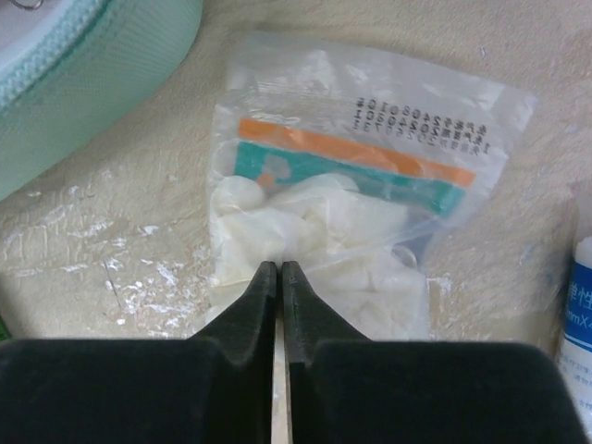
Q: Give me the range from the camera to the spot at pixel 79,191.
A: about 14.2 cm
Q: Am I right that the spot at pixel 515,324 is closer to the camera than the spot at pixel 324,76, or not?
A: no
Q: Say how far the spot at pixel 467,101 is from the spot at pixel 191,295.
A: about 12.9 cm
